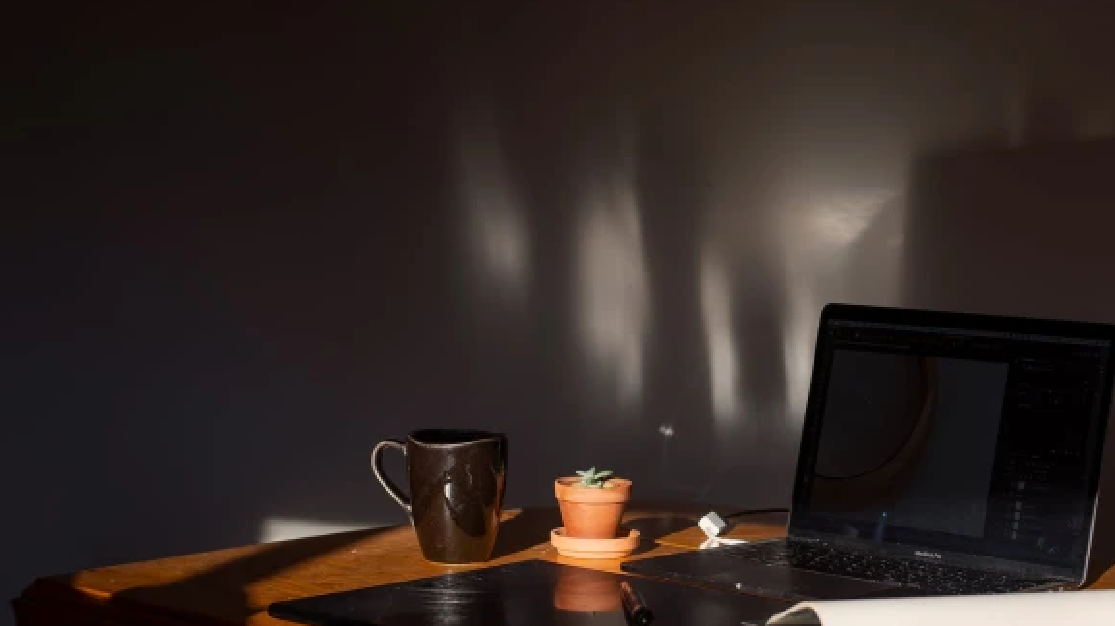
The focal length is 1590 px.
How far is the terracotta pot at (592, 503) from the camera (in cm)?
174.4
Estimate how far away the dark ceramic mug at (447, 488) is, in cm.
166.7
